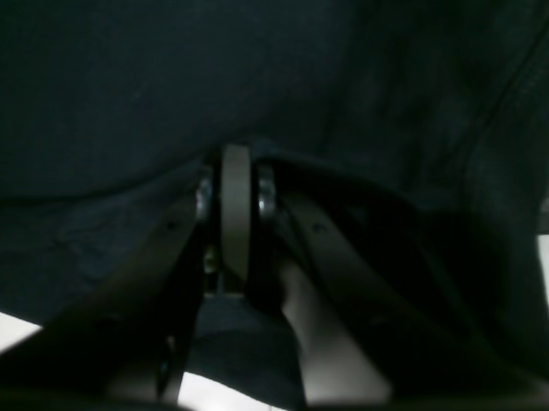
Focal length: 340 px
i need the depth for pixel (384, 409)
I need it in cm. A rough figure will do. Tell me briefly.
From where the picture was taken, pixel (384, 409) is about 4 centimetres away.
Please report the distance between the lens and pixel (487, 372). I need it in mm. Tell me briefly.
The camera sees pixel (487, 372) at a depth of 52 millimetres.
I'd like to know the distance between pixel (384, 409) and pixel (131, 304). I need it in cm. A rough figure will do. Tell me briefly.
The straight-line distance between pixel (384, 409) and pixel (131, 304) is 4 centimetres.
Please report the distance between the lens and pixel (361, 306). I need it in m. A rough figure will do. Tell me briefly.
In camera coordinates, pixel (361, 306) has a depth of 0.06 metres.
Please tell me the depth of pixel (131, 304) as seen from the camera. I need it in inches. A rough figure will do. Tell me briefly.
Measured from the camera, pixel (131, 304) is 2 inches away.
